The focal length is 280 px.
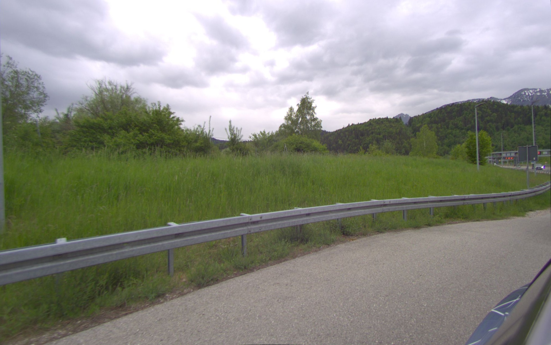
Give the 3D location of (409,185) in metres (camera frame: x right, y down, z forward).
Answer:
(6.07, 0.69, 12.54)

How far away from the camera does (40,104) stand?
530 inches

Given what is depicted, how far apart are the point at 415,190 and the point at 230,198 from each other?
812cm

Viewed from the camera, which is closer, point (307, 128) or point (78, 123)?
point (78, 123)

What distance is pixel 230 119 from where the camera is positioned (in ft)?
58.1

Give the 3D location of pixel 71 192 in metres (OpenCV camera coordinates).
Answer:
(-4.17, 0.46, 5.92)

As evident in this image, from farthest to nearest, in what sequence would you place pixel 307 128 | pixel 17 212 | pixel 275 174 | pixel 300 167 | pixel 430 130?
1. pixel 430 130
2. pixel 307 128
3. pixel 300 167
4. pixel 275 174
5. pixel 17 212

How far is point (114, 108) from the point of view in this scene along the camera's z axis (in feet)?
45.4

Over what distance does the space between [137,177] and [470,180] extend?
17.4 metres

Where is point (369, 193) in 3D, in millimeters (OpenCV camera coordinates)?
(3476, 817, 10155)

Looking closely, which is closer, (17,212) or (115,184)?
(17,212)

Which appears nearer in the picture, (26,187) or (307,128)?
(26,187)

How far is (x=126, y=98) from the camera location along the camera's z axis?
13.9 metres

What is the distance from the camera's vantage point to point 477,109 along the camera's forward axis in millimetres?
24793

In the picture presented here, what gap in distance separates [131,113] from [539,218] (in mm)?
15987

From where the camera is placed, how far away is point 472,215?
9.26 m

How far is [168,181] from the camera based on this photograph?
7.56 meters

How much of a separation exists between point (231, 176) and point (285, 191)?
1.73 m

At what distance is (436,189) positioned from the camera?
529 inches

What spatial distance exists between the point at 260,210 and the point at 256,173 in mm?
2678

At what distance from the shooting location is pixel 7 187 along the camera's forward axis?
5418 mm

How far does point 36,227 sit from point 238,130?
13.5 m

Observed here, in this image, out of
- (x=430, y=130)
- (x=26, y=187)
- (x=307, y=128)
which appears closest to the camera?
(x=26, y=187)
